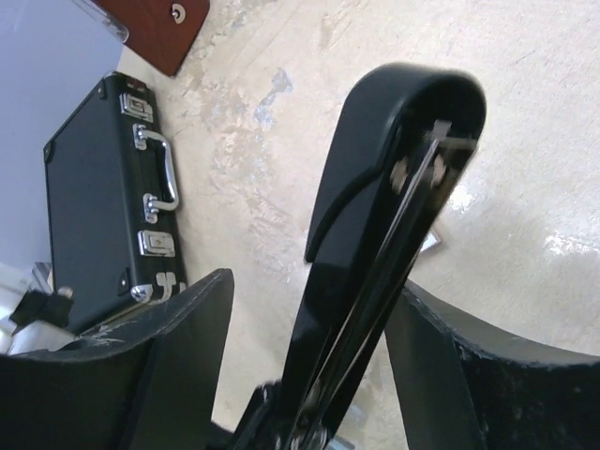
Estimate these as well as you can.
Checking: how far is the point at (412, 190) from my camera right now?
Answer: 85 millimeters
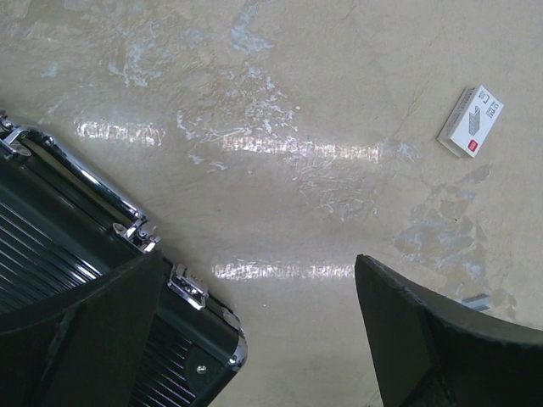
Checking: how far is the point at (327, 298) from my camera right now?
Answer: 279 millimeters
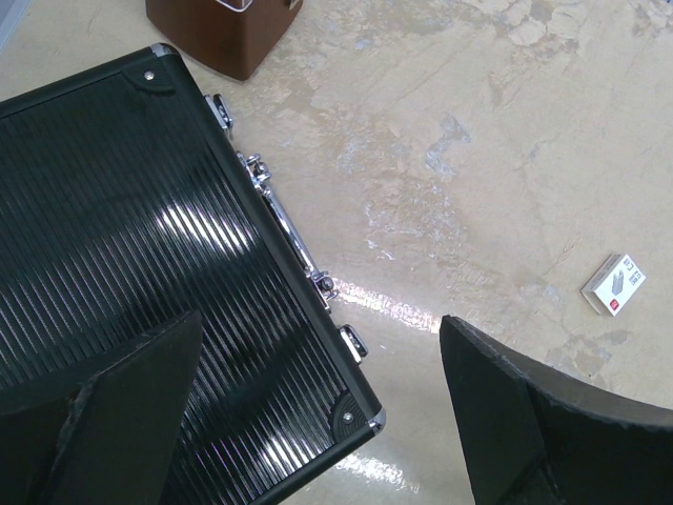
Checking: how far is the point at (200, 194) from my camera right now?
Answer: 257 millimeters
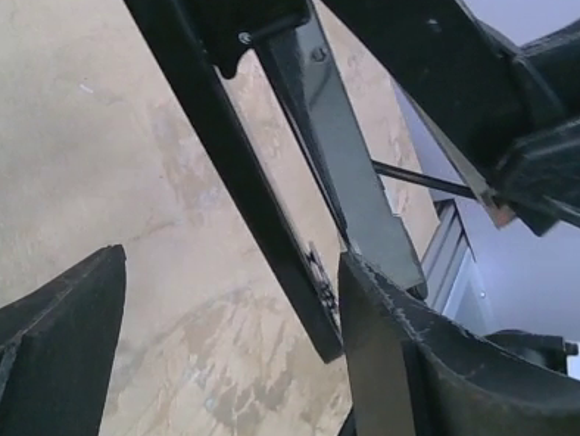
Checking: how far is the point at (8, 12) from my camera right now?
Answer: 274 millimeters
